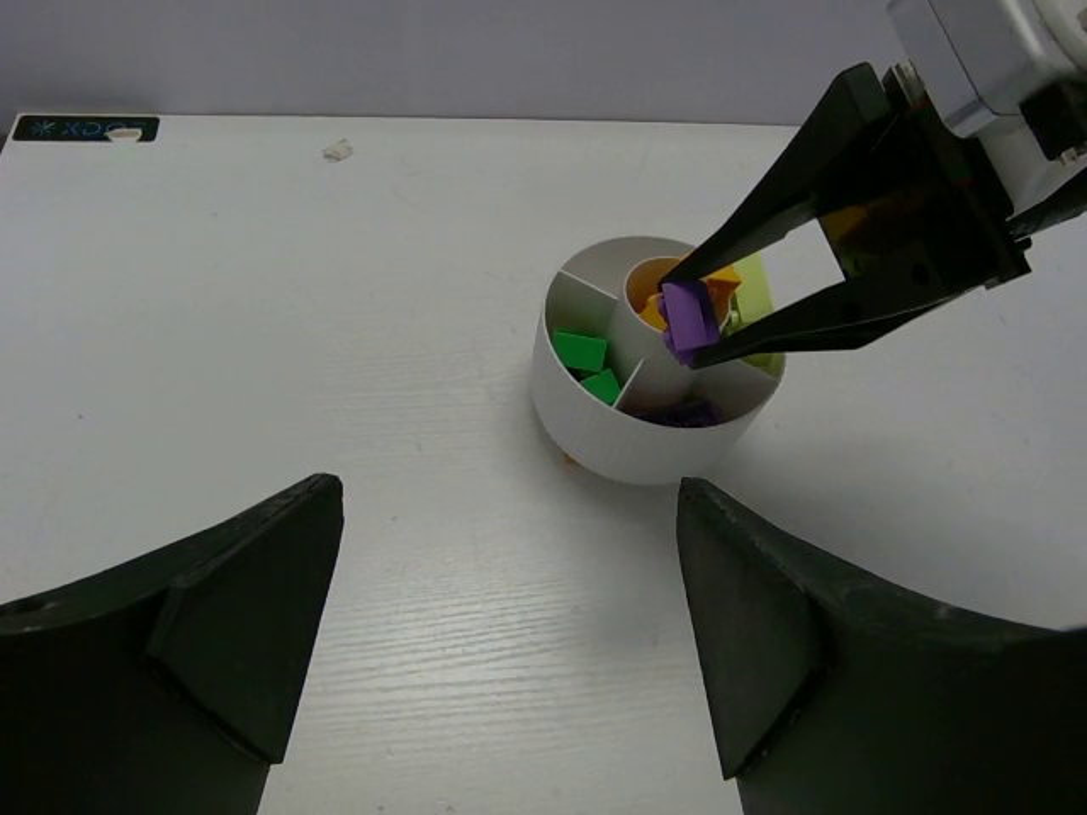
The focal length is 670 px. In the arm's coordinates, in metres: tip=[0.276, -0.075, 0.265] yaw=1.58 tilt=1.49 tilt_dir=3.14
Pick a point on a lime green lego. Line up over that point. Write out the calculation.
Lime green lego: pixel (580, 352)
Where the gripper would land: (456, 713)
Error right in the image ≈ 0.057 m
Error up in the image ≈ 0.180 m
Image right, in the arm's axes = (cos(yaw), sin(yaw)) = (cos(1.58), sin(1.58)) = (-0.009, 1.000)
Image up, in the arm's axes = (-sin(yaw), cos(yaw)) = (-1.000, -0.009)
Move = error right × image right + error up × image up = 0.057 × (-0.009, 1.000) + 0.180 × (-1.000, -0.009) = (-0.181, 0.055) m
Target = tip + move = (0.276, -0.075) + (-0.181, 0.055) = (0.095, -0.020) m
Length of the move = √((-0.181)² + 0.055²) = 0.189 m
Already lined up (within 0.02 m)? 0.189 ≥ 0.02, so no
